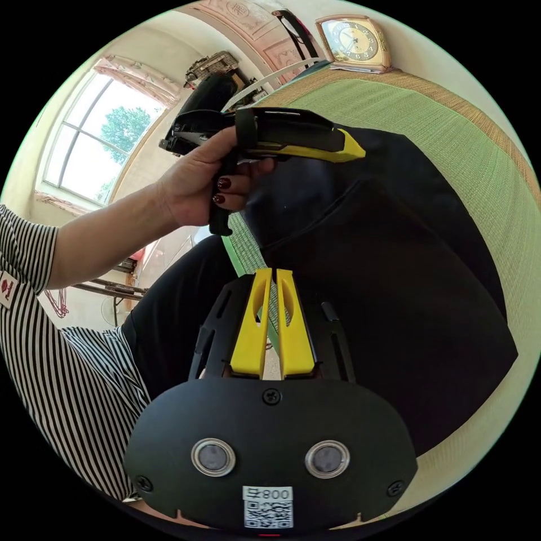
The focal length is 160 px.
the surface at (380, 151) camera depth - 15.5 cm.
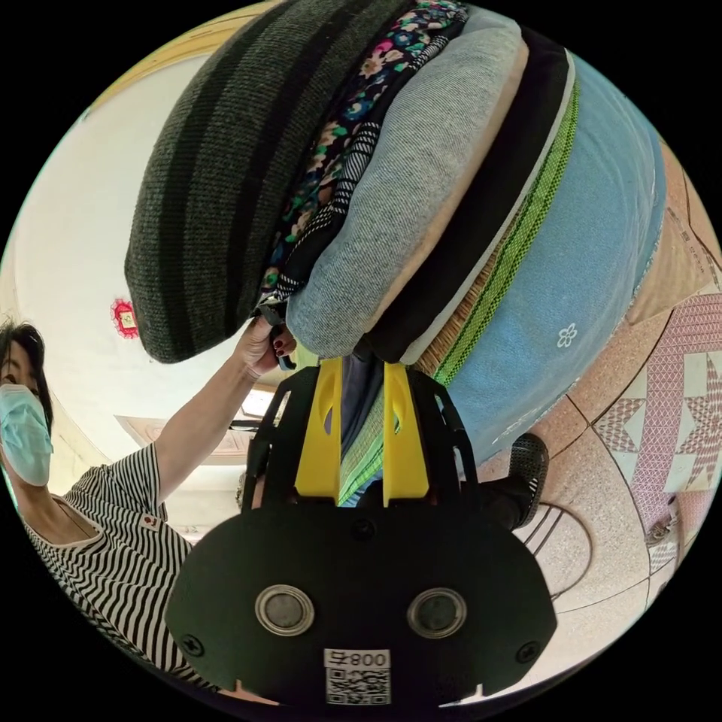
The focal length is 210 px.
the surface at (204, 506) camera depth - 237.7 cm.
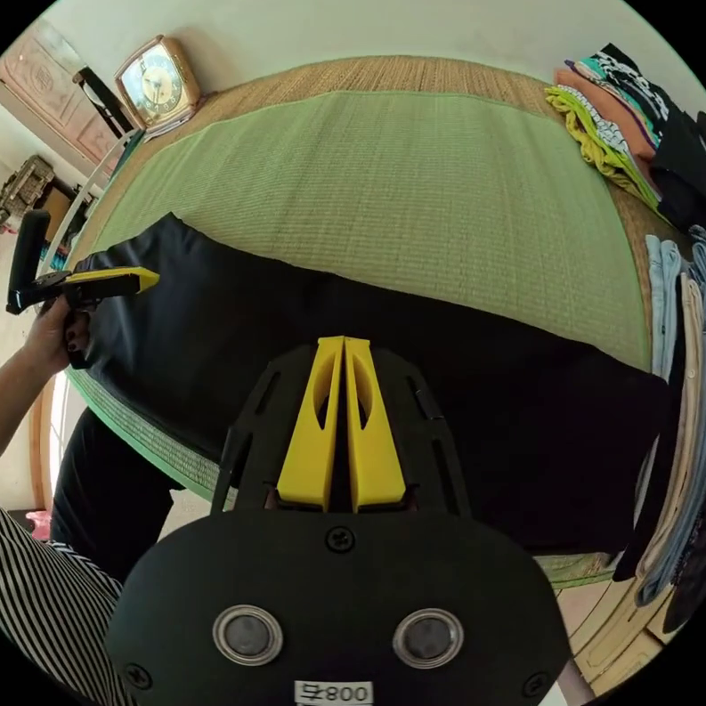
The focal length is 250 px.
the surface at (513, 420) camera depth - 19.1 cm.
